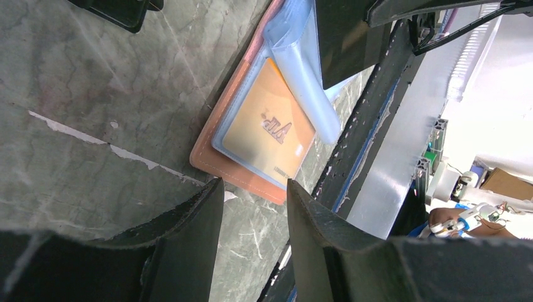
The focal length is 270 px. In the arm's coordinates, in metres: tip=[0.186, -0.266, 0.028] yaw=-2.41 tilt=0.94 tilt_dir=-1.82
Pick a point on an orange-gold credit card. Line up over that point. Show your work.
Orange-gold credit card: pixel (265, 139)
Going straight down, the gripper lands at: (236, 175)
Offset right in the picture ~ 0.021 m
Offset up in the picture ~ 0.017 m
Picture right, in the arm's axes = (cos(yaw), sin(yaw)) = (cos(-2.41), sin(-2.41)) = (-0.744, -0.668)
Picture up, in the arm's axes = (-sin(yaw), cos(yaw)) = (0.668, -0.744)
Move = offset right * picture right + offset up * picture up = 0.021 * (-0.744, -0.668) + 0.017 * (0.668, -0.744) = (-0.004, -0.027) m
Goal = tip + move = (0.186, -0.266) + (-0.004, -0.027) = (0.182, -0.293) m
Length of the move = sqrt((-0.004)**2 + (-0.027)**2) = 0.027 m
Lined up before the move (within 0.02 m)? 0.027 >= 0.02, so no
